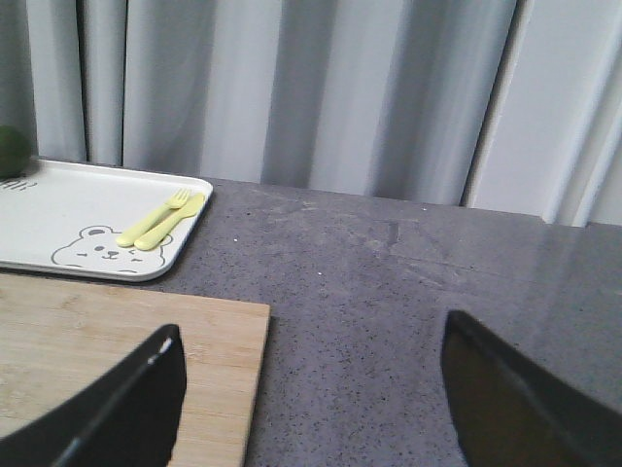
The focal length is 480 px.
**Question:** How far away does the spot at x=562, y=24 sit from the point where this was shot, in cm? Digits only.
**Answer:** 63.9

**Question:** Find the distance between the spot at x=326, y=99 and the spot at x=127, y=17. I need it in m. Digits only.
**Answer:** 0.299

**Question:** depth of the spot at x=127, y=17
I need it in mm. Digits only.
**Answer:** 671

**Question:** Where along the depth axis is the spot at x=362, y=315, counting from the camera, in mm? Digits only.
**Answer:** 481

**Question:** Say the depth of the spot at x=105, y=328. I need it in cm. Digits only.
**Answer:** 39.8

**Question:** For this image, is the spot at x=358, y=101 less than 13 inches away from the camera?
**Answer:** no

